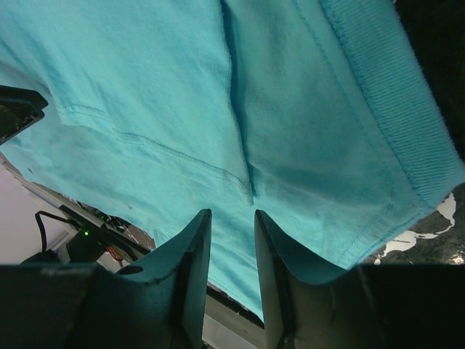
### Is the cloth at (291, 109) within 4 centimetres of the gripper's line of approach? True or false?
false

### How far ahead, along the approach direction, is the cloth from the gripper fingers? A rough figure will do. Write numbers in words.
one centimetre

